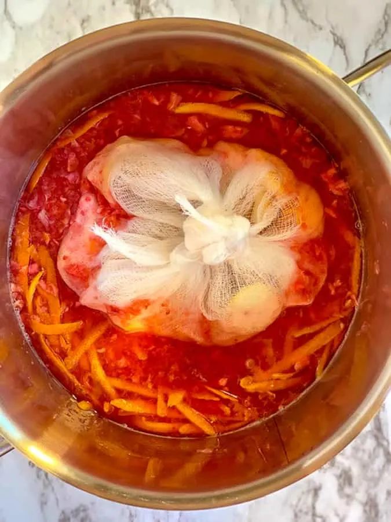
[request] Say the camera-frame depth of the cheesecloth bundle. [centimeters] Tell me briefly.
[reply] That's 59.6 cm.
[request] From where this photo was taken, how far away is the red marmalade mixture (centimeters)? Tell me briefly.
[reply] That's 62.8 cm.
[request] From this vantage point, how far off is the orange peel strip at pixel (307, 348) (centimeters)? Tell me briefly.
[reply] 62.0 cm.
